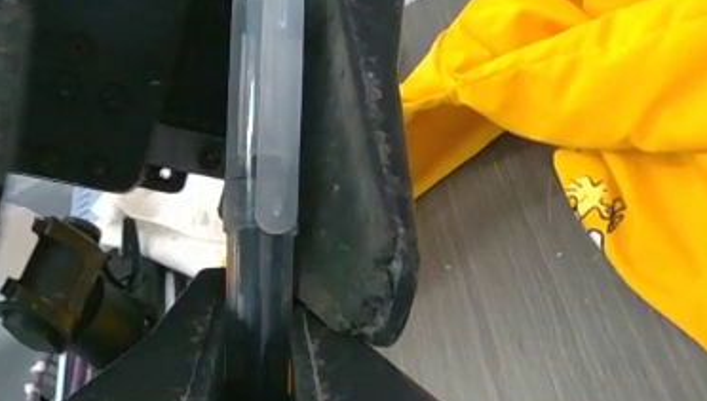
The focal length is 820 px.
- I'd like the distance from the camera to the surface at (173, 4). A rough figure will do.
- 16 cm from the camera.
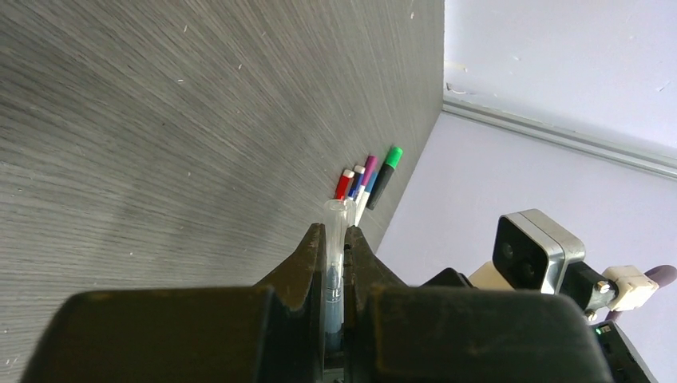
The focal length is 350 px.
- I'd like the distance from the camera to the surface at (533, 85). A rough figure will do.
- 64 cm from the camera.
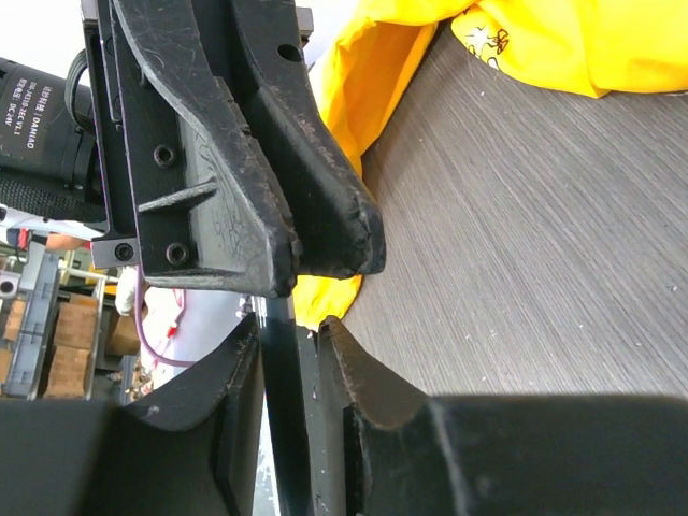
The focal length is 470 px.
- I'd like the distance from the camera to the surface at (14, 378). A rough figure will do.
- 324 cm from the camera.
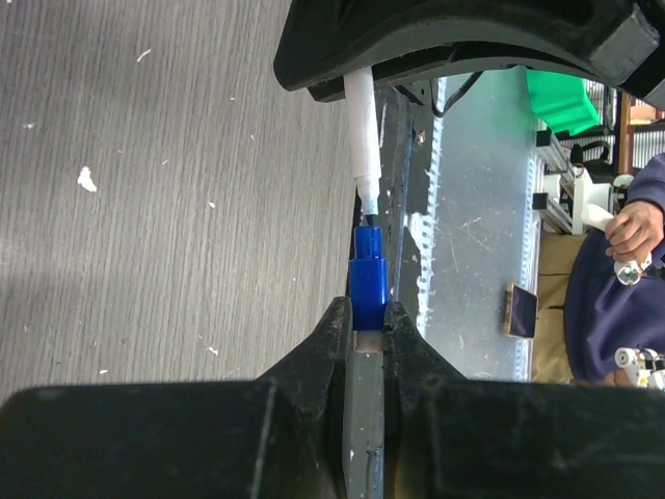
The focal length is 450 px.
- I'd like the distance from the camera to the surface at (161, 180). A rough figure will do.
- 22 cm from the camera.
